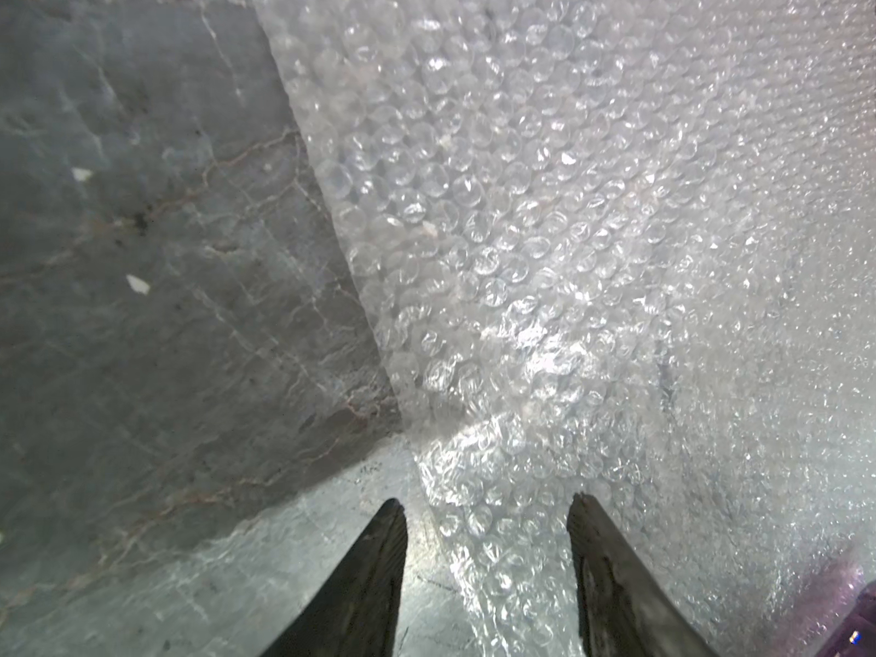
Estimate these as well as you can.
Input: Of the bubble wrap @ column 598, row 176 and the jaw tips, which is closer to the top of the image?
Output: the bubble wrap @ column 598, row 176
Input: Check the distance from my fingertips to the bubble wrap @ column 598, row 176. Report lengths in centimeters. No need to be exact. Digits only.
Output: 11
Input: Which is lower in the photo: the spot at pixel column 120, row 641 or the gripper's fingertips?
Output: the spot at pixel column 120, row 641
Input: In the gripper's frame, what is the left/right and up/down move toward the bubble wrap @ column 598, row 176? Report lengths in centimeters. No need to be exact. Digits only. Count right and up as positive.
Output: [4, 7]
